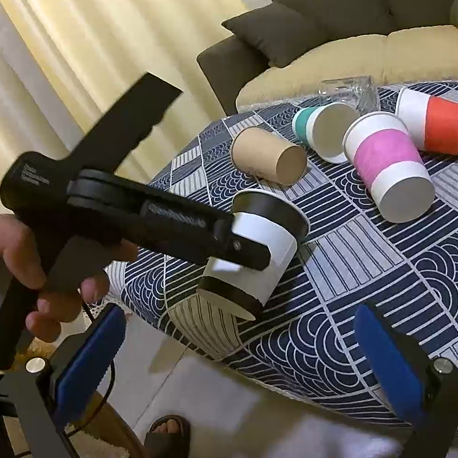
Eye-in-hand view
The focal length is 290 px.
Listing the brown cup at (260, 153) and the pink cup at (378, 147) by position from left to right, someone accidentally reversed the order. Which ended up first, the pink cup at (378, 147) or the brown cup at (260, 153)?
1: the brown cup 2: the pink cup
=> 2
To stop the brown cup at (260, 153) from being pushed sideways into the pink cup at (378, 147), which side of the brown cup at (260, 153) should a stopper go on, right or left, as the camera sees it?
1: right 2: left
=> 1
